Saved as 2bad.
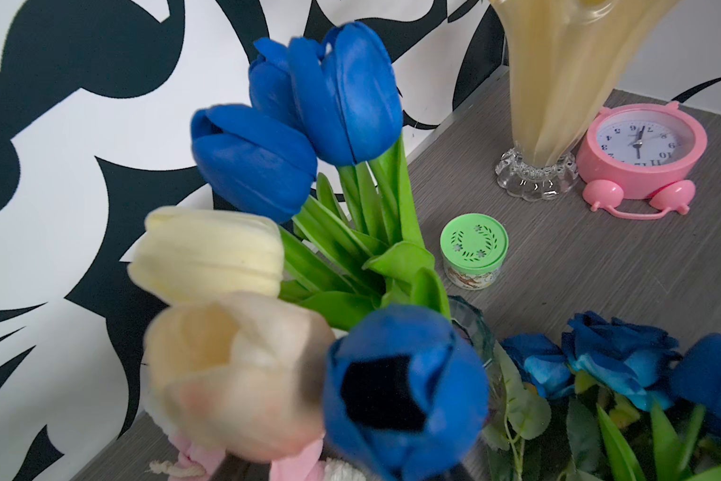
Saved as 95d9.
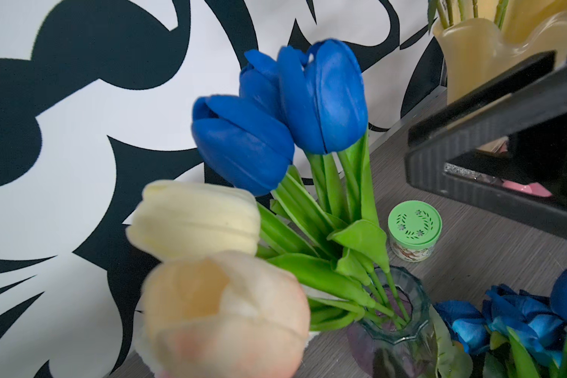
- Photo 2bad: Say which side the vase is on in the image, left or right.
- right
